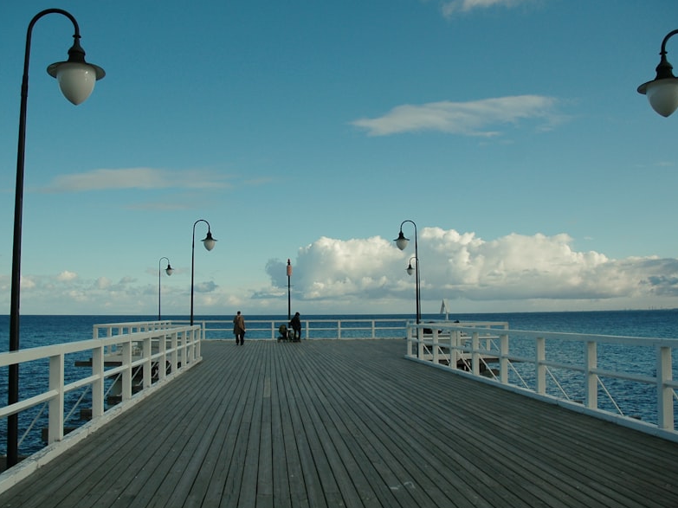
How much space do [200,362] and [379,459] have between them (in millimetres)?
12645

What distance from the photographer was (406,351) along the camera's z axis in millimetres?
21069

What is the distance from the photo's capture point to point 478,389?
1102 cm

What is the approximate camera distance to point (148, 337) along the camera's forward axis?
34.8 feet

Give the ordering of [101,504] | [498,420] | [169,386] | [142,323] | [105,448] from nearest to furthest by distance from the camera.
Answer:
[101,504], [105,448], [498,420], [169,386], [142,323]

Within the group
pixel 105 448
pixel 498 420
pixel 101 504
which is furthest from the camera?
pixel 498 420

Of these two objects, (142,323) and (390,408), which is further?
(142,323)

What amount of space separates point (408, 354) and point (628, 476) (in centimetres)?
1322

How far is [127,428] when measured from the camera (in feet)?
24.4

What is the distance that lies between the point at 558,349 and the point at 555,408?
1896 inches

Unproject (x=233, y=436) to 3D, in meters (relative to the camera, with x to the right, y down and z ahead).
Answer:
(-1.27, 2.19, 6.97)

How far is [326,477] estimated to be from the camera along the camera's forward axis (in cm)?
524

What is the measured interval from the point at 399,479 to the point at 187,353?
12.2 metres

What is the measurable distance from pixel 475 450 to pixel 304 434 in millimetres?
2060

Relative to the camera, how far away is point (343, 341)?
26593 millimetres

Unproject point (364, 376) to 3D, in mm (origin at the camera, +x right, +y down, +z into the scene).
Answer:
(567, 2803, 13470)

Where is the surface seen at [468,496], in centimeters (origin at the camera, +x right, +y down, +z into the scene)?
(102, 193, 470)

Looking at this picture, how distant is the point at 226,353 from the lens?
20.8 meters

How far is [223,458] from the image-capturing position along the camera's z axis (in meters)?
5.92

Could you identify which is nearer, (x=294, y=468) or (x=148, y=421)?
(x=294, y=468)

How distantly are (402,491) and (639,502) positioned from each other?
180 cm

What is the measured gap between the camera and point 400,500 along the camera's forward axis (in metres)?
4.60

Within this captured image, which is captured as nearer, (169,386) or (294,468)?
(294,468)
